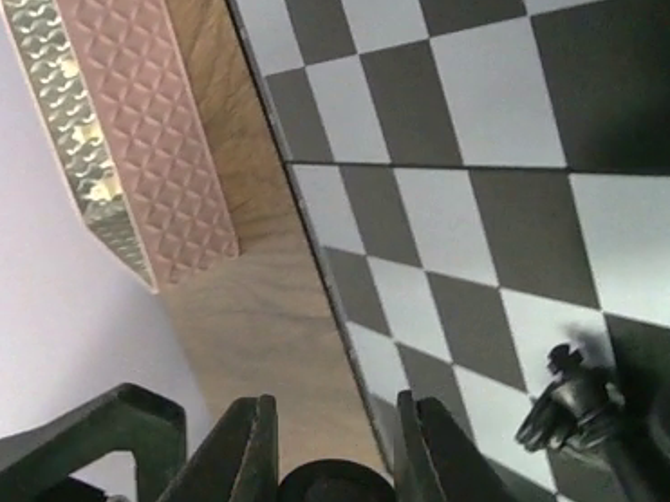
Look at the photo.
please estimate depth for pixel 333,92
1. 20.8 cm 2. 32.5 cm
1.
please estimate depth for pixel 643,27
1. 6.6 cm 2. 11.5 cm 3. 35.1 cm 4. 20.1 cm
2.
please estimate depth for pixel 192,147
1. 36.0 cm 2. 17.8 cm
1.
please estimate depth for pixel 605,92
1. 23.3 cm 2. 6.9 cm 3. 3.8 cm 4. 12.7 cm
4.
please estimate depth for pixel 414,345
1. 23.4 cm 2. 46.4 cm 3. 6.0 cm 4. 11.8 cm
1.
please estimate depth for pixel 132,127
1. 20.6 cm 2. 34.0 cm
2.
